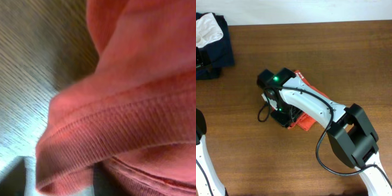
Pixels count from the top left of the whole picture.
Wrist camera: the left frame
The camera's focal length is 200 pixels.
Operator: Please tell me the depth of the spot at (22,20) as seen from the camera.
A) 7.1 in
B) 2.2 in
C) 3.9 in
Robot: C) 3.9 in
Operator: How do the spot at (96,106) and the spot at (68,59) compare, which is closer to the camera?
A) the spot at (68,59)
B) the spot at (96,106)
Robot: B) the spot at (96,106)
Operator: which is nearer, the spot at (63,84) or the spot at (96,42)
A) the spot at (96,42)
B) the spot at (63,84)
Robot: A) the spot at (96,42)
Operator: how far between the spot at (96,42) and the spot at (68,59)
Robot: 0.8 in.
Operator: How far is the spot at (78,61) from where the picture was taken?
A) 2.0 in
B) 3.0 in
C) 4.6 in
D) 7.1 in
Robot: C) 4.6 in
